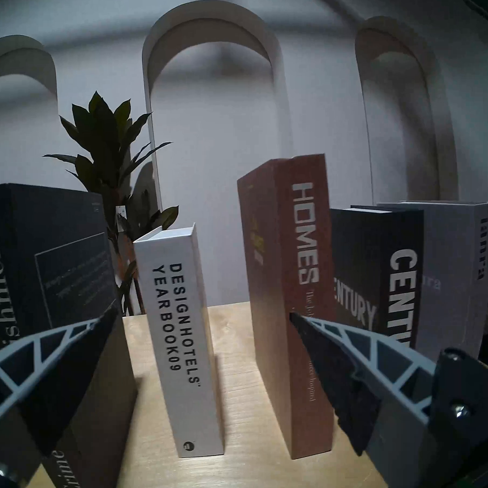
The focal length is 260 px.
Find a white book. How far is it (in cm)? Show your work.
Location: (188, 336)
Opposite edges: (152, 347), (211, 339)
Size in the image = √((211 - 152)² + (347 - 339)²) = 60 px
True size ≈ 5.0 cm
Depth = focal length · true size / size in the image = 260 · 5.0 / 60 = 21.7 cm
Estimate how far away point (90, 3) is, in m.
1.234
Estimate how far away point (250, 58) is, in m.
1.537
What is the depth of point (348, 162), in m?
1.484
